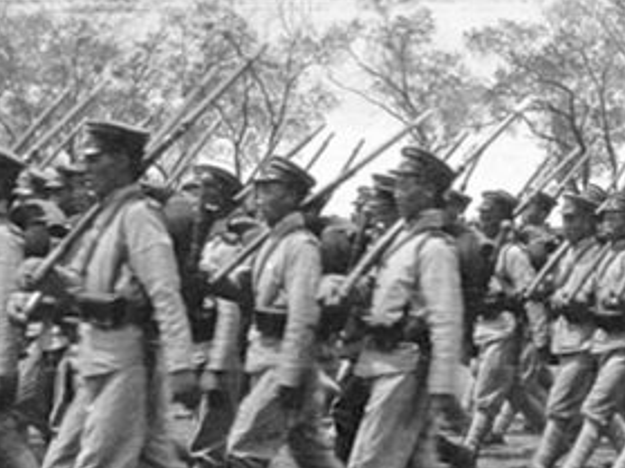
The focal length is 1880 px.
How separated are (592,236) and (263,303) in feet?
17.6

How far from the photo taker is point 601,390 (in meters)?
13.5

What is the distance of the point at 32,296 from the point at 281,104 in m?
23.7

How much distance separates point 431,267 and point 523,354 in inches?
263

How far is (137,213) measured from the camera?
326 inches

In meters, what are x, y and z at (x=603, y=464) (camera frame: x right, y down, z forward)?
(2.42, 1.92, 15.74)

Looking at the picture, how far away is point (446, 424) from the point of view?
14.3 metres

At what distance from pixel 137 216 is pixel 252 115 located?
2472 cm

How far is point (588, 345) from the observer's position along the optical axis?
13826mm

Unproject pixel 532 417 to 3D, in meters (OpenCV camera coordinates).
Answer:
(1.85, 1.55, 15.98)

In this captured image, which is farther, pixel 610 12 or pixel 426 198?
pixel 610 12

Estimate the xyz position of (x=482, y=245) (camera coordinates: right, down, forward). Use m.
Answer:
(0.85, 0.06, 9.51)

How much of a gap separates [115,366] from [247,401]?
1664 millimetres

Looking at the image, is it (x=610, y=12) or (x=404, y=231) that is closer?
(x=404, y=231)

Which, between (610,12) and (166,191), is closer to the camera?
(166,191)

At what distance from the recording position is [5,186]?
9.51 meters

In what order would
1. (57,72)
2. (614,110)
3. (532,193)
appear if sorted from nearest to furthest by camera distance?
(532,193)
(614,110)
(57,72)

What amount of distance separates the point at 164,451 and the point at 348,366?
2327 millimetres

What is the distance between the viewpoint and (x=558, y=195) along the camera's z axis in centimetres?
1604

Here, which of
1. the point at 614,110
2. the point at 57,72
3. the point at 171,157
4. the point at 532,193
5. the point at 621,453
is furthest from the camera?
the point at 57,72

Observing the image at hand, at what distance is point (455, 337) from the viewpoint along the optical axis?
8.96 meters

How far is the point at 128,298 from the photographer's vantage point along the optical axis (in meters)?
8.25

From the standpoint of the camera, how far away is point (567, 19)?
3208 centimetres
